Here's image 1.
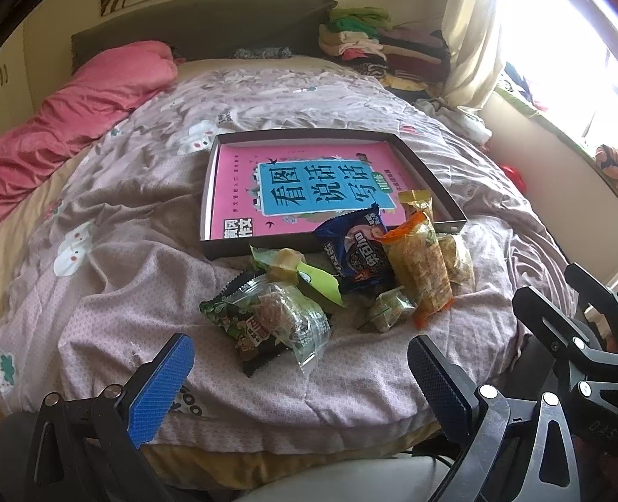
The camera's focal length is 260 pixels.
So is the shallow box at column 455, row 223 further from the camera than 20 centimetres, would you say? yes
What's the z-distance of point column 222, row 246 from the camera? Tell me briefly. Approximately 22.3 centimetres.
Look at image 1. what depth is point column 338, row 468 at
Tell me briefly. Looks like 16.5 centimetres.
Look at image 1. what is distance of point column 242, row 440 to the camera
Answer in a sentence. I'd estimate 15.4 centimetres.
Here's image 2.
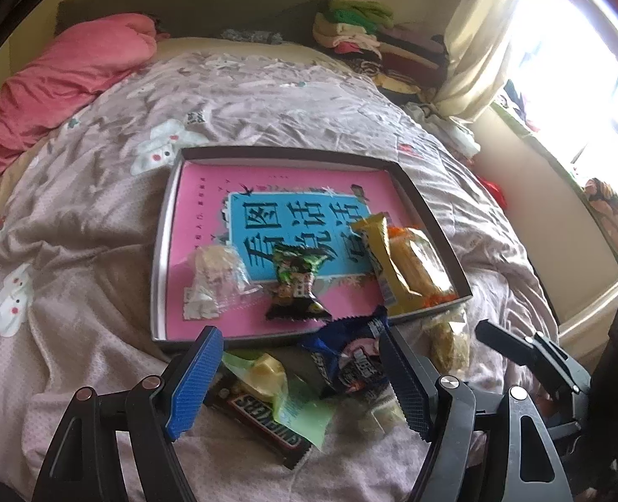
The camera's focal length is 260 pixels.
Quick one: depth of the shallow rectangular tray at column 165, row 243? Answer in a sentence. It's 20.7 centimetres away.
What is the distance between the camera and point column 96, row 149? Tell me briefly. 26.8 centimetres, roughly.
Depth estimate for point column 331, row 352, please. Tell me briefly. 15.5 centimetres or so.
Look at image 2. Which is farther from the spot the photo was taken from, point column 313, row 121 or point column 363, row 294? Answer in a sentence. The farther one is point column 313, row 121.
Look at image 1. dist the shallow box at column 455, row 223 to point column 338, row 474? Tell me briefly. approx 29.1 centimetres
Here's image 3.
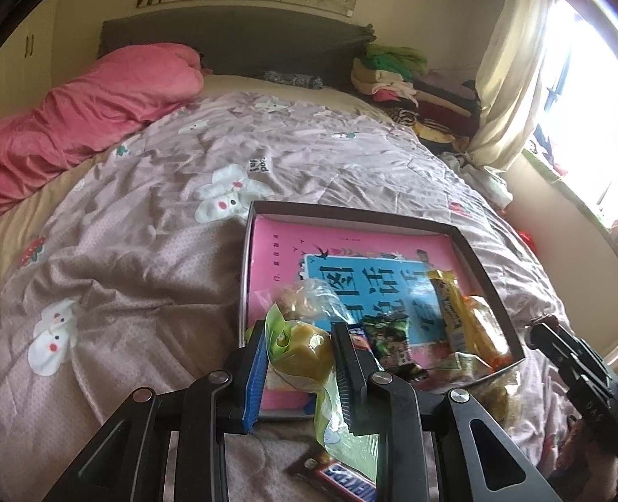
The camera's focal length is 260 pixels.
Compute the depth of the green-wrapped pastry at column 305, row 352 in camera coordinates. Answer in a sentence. I'd estimate 10.5 centimetres.
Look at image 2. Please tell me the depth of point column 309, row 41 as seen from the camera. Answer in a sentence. Point column 309, row 41 sits about 140.2 centimetres away.
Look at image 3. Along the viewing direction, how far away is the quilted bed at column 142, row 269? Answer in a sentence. The camera is 19.4 centimetres from the quilted bed at column 142, row 269.
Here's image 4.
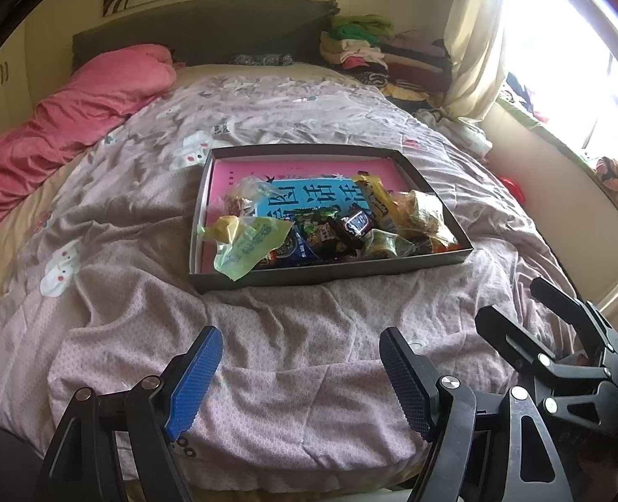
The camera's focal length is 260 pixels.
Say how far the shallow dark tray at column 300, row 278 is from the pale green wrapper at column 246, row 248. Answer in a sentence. The distance is about 5.4 centimetres.
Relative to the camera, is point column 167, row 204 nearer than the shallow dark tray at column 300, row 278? no
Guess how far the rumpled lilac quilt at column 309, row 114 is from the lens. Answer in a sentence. It's roughly 59.4 centimetres from the lens.
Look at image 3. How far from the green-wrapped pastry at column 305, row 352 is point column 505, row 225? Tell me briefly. Around 64.1 centimetres, point to point.
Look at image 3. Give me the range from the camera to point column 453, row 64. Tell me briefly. About 156.0 centimetres.
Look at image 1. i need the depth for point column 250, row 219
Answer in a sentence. It's 27.9 centimetres away.
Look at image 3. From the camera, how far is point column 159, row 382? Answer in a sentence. I'd say 14.3 centimetres.
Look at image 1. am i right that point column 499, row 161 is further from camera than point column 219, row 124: yes
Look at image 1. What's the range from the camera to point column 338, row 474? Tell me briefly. 15.9 centimetres from the camera.
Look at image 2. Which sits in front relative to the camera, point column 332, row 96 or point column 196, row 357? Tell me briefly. Should be point column 196, row 357.
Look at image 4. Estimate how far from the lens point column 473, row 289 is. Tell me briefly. 25.4 centimetres or so.
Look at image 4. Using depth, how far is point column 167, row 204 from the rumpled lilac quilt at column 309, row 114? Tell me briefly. ~47.2 centimetres
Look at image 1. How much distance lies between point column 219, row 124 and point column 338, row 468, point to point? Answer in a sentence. My estimate is 55.7 centimetres.
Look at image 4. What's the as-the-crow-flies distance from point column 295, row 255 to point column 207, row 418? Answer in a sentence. It's about 15.3 centimetres.
